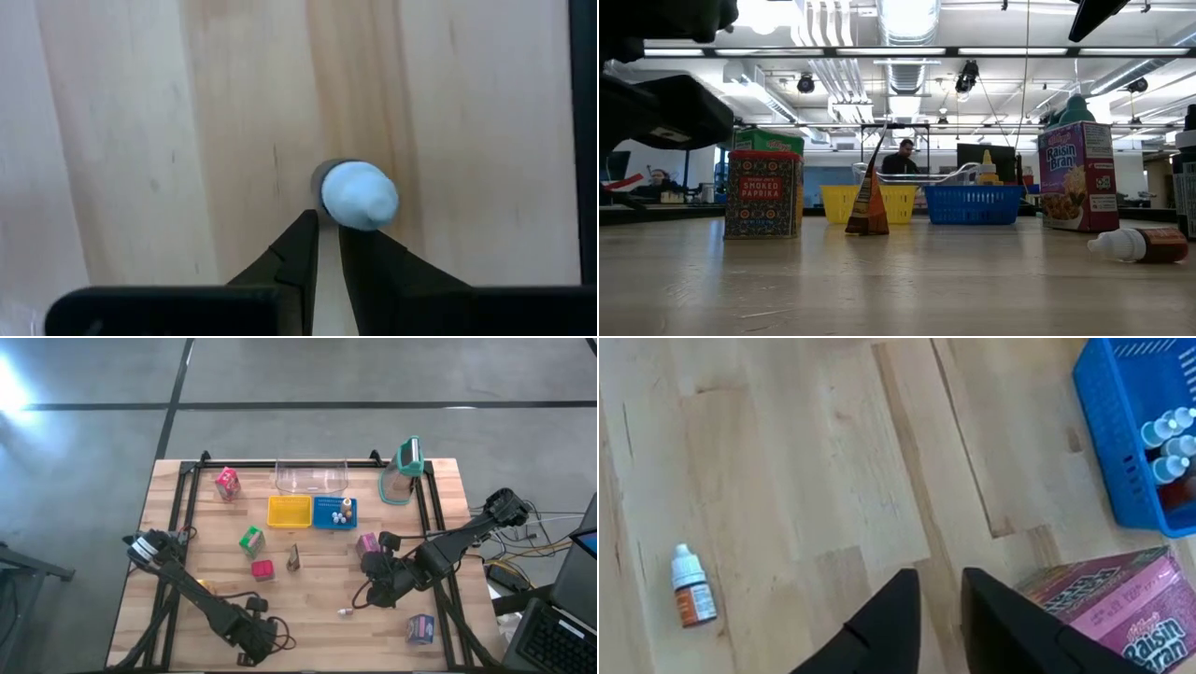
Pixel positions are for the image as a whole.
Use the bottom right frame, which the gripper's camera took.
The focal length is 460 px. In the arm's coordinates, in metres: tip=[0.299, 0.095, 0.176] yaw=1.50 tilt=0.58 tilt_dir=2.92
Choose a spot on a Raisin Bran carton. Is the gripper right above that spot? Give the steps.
Raisin Bran carton: pixel (1130, 609)
Spot straight below the gripper: (893, 606)
Offset right in the image ≈ 0.086 m
Offset up in the image ≈ -0.003 m
Image right, in the arm's axes = (cos(yaw), sin(yaw)) = (cos(1.50), sin(1.50)) = (0.071, 0.997)
Image up, in the arm's axes = (-sin(yaw), cos(yaw)) = (-0.997, 0.071)
Move = offset right × image right + offset up × image up = 0.086 × (0.071, 0.997) + (-0.003) × (-0.997, 0.071) = (0.009, 0.086) m
Goal = tip + move = (0.299, 0.095) + (0.009, 0.086) = (0.308, 0.181) m
Length of the move = √(0.009² + 0.086²) = 0.086 m
Lined up (within 0.02 m)? 0.086 ≥ 0.02, so no
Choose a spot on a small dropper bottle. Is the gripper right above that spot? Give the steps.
Small dropper bottle: pixel (692, 587)
Spot straight below the gripper: (893, 606)
Offset right in the image ≈ -0.116 m
Offset up in the image ≈ 0.009 m
Image right, in the arm's axes = (cos(yaw), sin(yaw)) = (cos(1.50), sin(1.50)) = (0.071, 0.997)
Image up, in the arm's axes = (-sin(yaw), cos(yaw)) = (-0.997, 0.071)
Move = offset right × image right + offset up × image up = -0.116 × (0.071, 0.997) + 0.009 × (-0.997, 0.071) = (-0.017, -0.115) m
Goal = tip + move = (0.299, 0.095) + (-0.017, -0.115) = (0.282, -0.020) m
Length of the move = √((-0.017)² + (-0.115)²) = 0.116 m
Lined up (within 0.02 m)? 0.116 ≥ 0.02, so no
